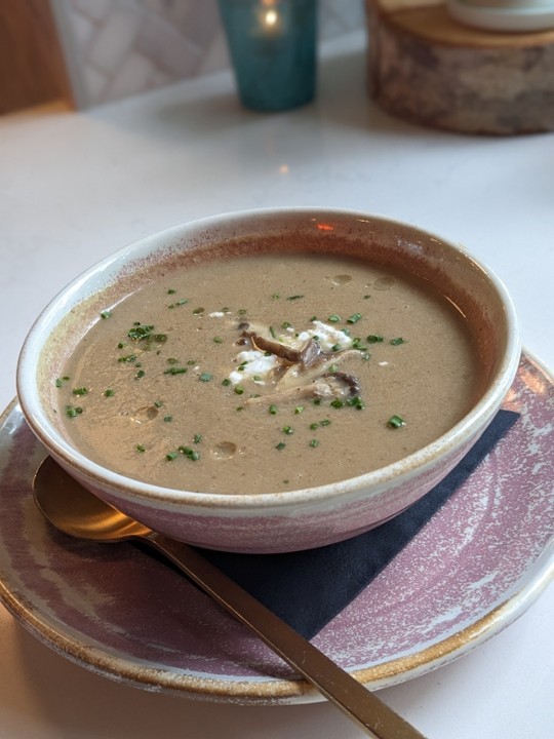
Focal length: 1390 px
The image puts the bowl rim at [259, 498] at a depth of 41.0 centimeters.
The image puts the surface at [288, 564] at a depth of 45.6 centimeters.
The image puts the surface at [483, 631] at a depth of 42.2 centimeters.
The image puts the surface at [97, 579] at a depth of 46.4 centimeters.
The image puts the surface at [466, 561] at a depth of 45.3 centimeters.
